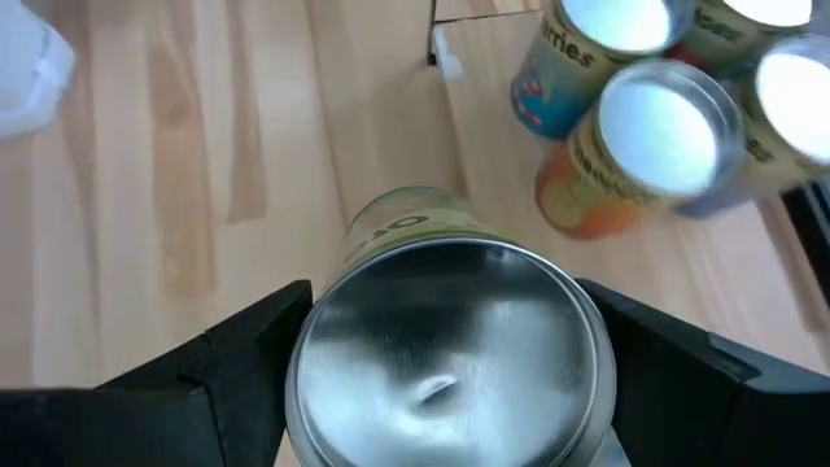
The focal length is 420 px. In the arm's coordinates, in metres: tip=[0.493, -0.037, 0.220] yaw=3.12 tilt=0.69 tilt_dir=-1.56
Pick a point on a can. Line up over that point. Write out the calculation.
Can: at (446, 357)
Spot straight below the gripper: (456, 305)
Offset right in the image ≈ -0.004 m
Offset up in the image ≈ -0.013 m
Image right, in the arm's axes = (cos(yaw), sin(yaw)) = (cos(3.12), sin(3.12)) = (-1.000, 0.022)
Image up, in the arm's axes = (-sin(yaw), cos(yaw)) = (-0.022, -1.000)
Move = offset right * image right + offset up * image up = -0.004 * (-1.000, 0.022) + (-0.013) * (-0.022, -1.000) = (0.004, 0.013) m
Target = tip + move = (0.493, -0.037) + (0.004, 0.013) = (0.497, -0.024) m
Length of the move = sqrt(0.004^2 + 0.013^2) = 0.014 m
Lined up to begin with (within 0.02 m)? 0.014 < 0.02, so yes
